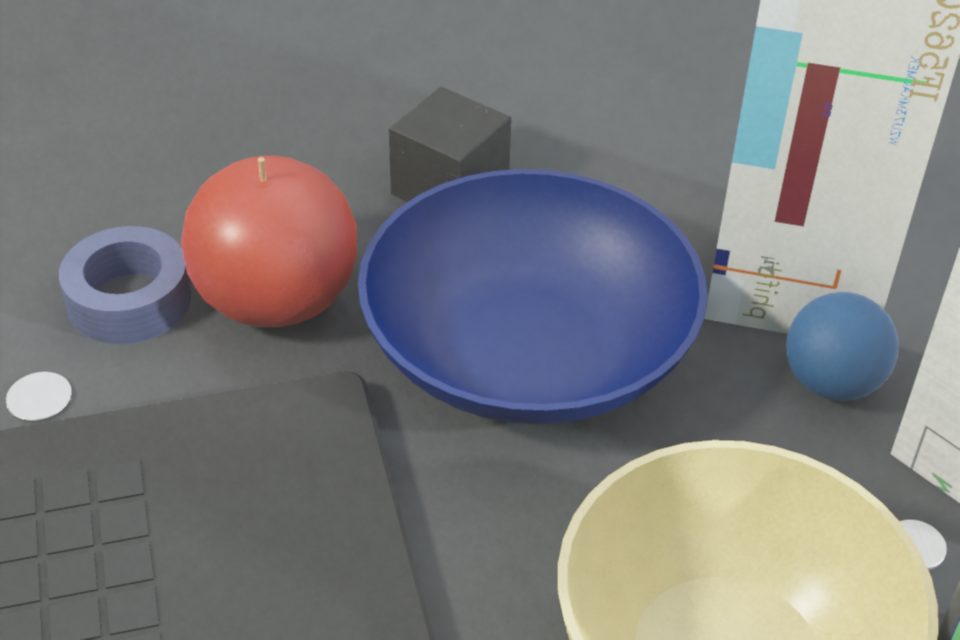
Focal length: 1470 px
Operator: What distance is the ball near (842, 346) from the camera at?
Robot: About 21.8 inches from the camera.
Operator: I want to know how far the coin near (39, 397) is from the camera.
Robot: Close to 22.6 inches.
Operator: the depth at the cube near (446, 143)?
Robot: Approximately 25.0 inches.
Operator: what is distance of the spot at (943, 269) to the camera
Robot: Somewhere near 25.2 inches.
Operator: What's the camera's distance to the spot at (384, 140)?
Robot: The spot at (384, 140) sits about 27.4 inches away.
